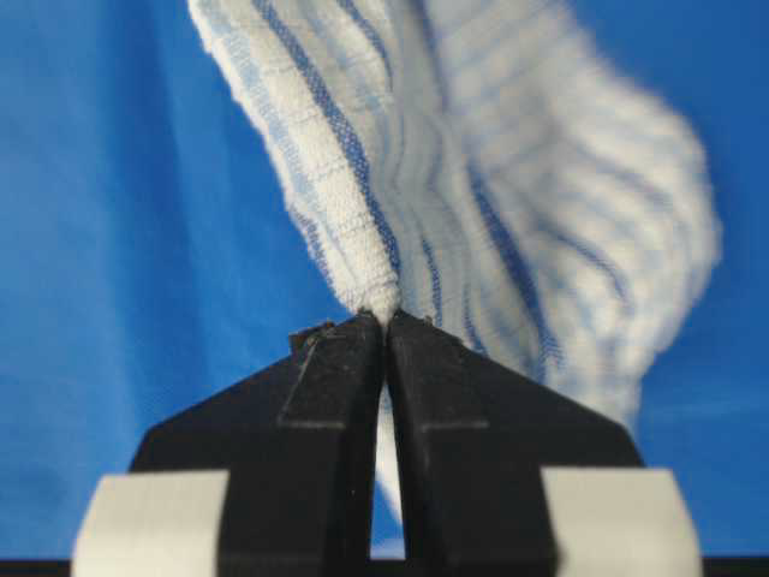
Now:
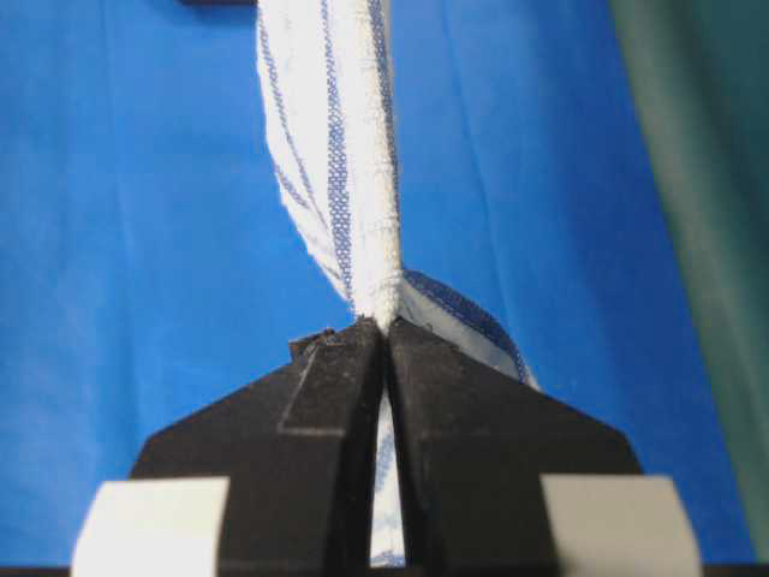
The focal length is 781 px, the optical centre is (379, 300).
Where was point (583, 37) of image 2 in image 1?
out of view
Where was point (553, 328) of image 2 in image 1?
out of view
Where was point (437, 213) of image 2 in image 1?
out of view
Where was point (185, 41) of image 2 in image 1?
out of view
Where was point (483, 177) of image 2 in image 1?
out of view
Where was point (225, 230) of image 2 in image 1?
out of view
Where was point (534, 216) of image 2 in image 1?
out of view
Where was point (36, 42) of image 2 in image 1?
out of view
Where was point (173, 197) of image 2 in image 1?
out of view
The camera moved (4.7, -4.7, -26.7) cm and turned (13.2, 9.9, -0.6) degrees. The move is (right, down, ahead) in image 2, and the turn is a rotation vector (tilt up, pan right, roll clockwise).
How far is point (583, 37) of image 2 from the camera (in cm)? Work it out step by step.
In image 1: out of view, so can't triangulate
Depth by eye ≈ 54.1 cm
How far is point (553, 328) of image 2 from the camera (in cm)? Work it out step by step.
In image 1: out of view, so can't triangulate
Depth by eye ≈ 47.0 cm
